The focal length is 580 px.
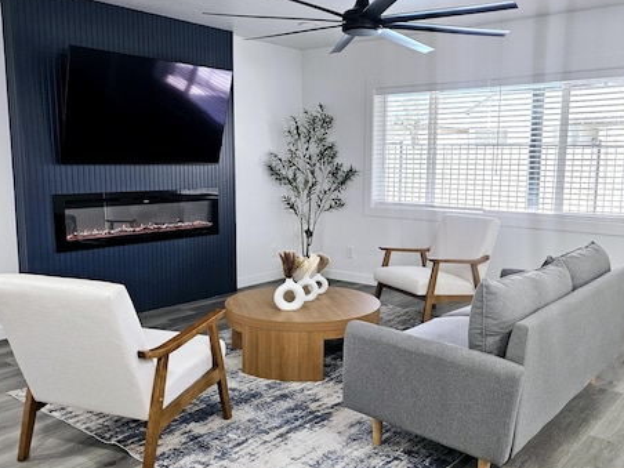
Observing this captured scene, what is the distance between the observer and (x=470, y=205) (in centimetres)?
558

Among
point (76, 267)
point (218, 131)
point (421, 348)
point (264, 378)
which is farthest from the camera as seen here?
point (218, 131)

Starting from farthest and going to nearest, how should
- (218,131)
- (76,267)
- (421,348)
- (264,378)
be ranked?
(218,131) → (76,267) → (264,378) → (421,348)

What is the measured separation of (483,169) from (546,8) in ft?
4.82

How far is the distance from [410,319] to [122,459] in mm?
2803

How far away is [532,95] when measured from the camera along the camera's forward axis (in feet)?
16.6

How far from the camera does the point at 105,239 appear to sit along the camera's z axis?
4.84 metres

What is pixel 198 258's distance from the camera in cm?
560

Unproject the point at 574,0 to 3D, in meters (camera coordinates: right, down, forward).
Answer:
(2.00, -1.77, 4.36)

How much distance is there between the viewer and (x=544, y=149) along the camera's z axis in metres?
5.03

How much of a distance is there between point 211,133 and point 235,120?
18.4 inches

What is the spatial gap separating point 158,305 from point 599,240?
386 cm

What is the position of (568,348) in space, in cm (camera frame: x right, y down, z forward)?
(117, 53, 263)

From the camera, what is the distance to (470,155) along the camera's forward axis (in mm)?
5521

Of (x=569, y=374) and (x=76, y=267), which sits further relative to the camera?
(x=76, y=267)

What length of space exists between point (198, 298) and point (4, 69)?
2.55 metres

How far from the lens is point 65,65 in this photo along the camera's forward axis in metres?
4.43

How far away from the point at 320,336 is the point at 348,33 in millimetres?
1827

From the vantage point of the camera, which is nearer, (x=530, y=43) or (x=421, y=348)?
(x=421, y=348)

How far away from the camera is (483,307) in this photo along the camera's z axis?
7.69 feet

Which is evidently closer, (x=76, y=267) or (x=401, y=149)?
(x=76, y=267)

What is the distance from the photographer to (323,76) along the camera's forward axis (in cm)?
640

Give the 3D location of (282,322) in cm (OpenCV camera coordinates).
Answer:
(-18, 53, 345)
